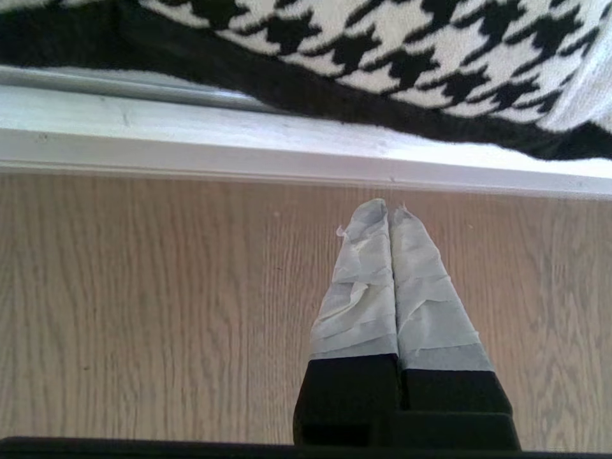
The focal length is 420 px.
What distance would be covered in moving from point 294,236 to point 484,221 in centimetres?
17.8

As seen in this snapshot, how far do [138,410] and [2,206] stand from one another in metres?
0.15

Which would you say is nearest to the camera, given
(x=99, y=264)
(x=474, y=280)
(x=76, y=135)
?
(x=76, y=135)

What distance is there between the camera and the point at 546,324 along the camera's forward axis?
0.39 m

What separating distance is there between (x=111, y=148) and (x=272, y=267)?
5.33 inches

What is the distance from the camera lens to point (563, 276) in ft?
1.30

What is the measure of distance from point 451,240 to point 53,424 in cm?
31.8

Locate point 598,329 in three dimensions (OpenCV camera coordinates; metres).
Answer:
(0.310, 0.106, 0.410)

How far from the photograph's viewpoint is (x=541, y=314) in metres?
0.39

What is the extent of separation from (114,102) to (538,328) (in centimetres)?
39.9

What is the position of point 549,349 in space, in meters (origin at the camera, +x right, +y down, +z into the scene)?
(0.243, 0.120, 0.392)

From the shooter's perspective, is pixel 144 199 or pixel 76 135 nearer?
pixel 76 135

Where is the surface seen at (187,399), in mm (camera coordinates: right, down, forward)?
(-82, 118, 295)

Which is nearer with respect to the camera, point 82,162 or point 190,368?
point 82,162

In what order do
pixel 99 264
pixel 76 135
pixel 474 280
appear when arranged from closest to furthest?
pixel 76 135 < pixel 99 264 < pixel 474 280

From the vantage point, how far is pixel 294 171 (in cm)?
26.5

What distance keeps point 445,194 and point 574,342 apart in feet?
0.72

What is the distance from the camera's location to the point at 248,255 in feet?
1.01

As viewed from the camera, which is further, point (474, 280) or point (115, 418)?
point (474, 280)

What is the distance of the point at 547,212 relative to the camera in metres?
0.39

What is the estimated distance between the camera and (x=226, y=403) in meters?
0.30

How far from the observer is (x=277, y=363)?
31.4 centimetres

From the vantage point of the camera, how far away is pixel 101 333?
0.28 meters
